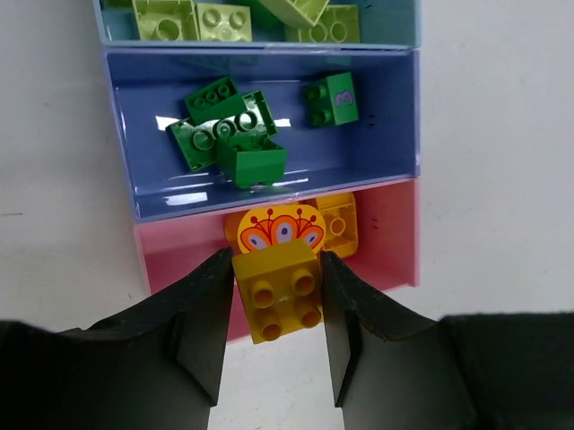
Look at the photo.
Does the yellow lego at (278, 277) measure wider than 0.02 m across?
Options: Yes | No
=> Yes
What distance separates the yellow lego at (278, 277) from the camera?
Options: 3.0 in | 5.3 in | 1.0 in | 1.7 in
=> 5.3 in
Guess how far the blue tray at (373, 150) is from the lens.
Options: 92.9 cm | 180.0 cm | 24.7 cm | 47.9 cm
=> 24.7 cm
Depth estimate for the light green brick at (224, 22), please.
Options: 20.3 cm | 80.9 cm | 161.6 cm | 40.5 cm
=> 20.3 cm
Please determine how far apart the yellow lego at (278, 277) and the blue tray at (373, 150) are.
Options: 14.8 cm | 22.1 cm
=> 14.8 cm
